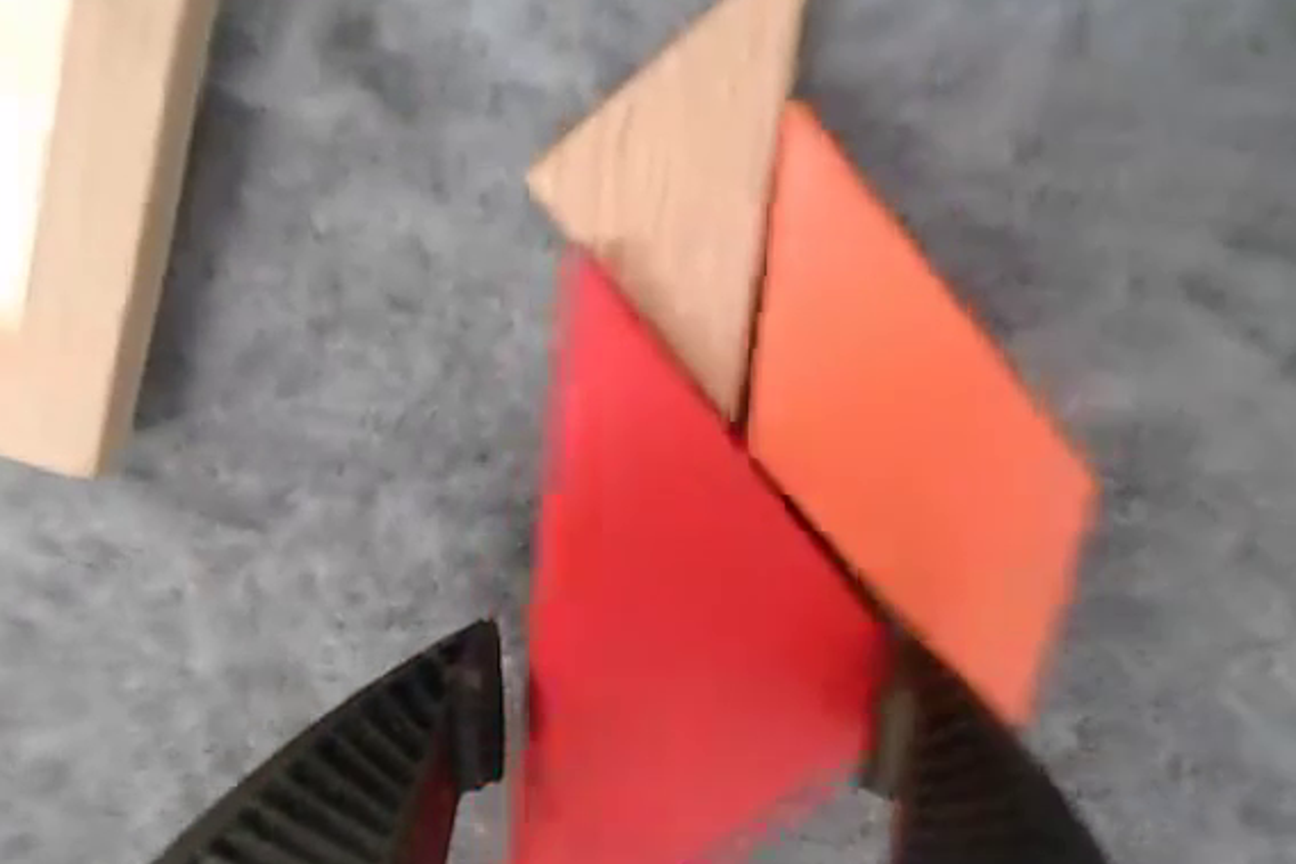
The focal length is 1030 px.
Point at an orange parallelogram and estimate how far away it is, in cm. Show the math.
Position in the image: (909, 427)
Endpoints: (793, 500), (992, 344)
Apparent span = sqrt((992 - 793)^2 + (500 - 344)^2) = 253 px
Physical span: about 2.6 cm
Depth = focal length * physical span / apparent span = 1030 * 2.6 / 253 = 10.6 cm
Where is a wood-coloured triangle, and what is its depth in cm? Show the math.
Position in the image: (692, 201)
Endpoints: (550, 148), (769, 183)
Apparent span = sqrt((769 - 550)^2 + (183 - 148)^2) = 222 px
Physical span: about 2.1 cm
Depth = focal length * physical span / apparent span = 1030 * 2.1 / 222 = 9.7 cm
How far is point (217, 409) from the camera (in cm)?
11.7
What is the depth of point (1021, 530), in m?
0.115
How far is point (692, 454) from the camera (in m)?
0.110
